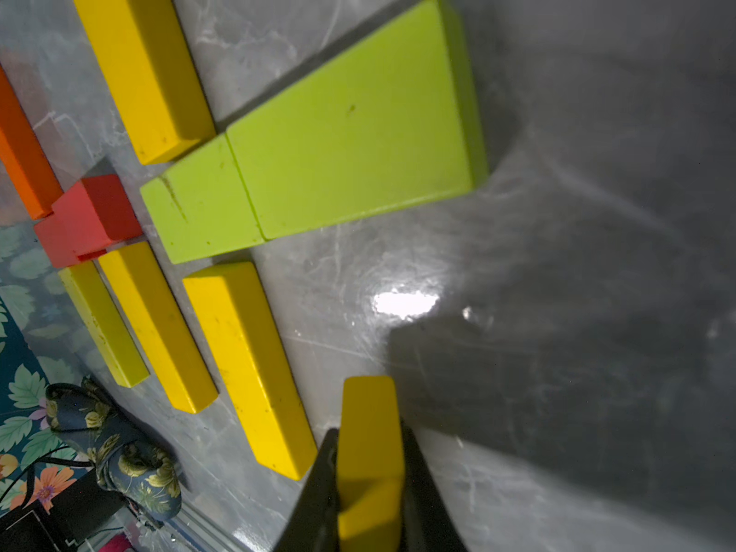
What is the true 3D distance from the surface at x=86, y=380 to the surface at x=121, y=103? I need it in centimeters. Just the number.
38.2
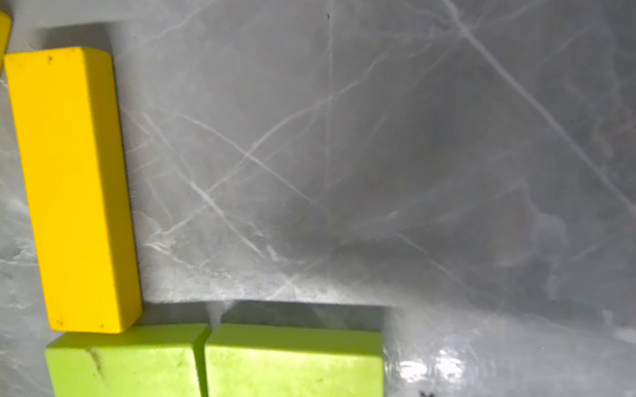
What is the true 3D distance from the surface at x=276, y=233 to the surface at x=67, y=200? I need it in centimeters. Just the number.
7.2
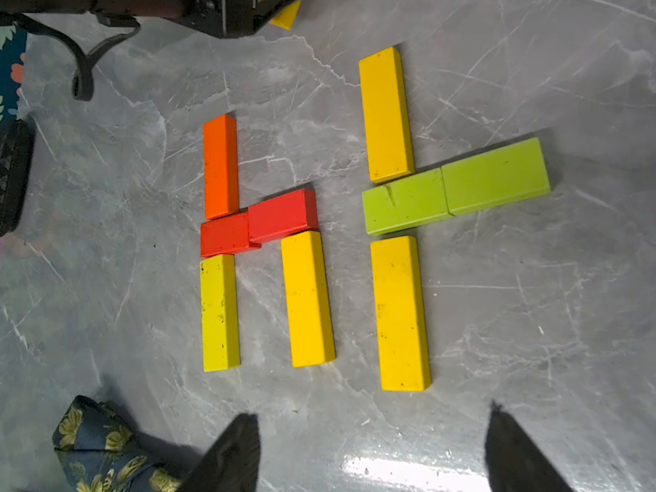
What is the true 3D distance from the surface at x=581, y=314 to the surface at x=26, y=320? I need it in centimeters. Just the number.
64.6
